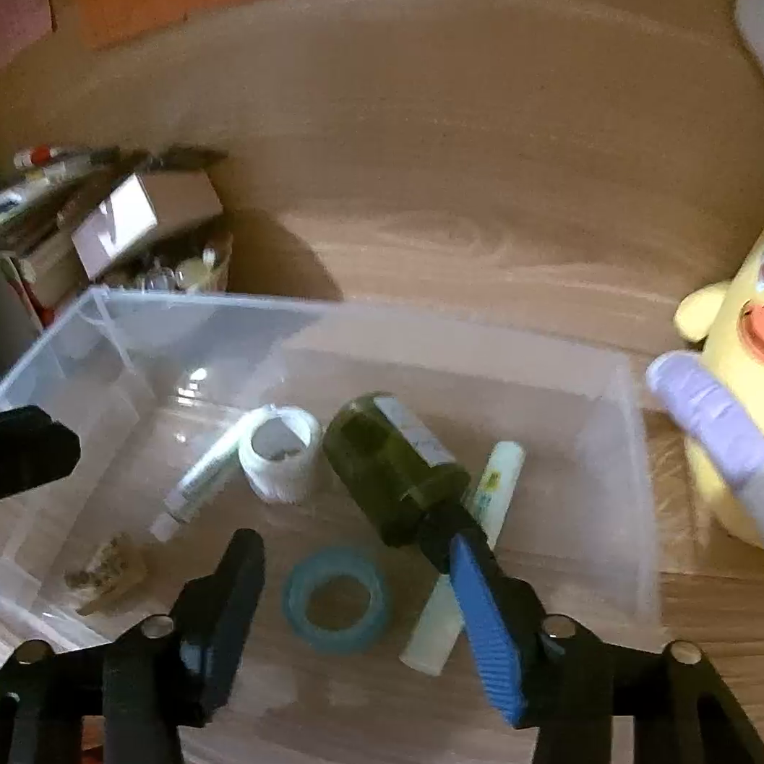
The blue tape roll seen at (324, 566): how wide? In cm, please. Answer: 3.8
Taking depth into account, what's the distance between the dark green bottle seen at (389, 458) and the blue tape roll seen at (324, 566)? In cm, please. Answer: 4.7
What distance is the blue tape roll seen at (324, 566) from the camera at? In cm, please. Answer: 16.1
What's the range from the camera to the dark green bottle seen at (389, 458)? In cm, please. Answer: 16.2
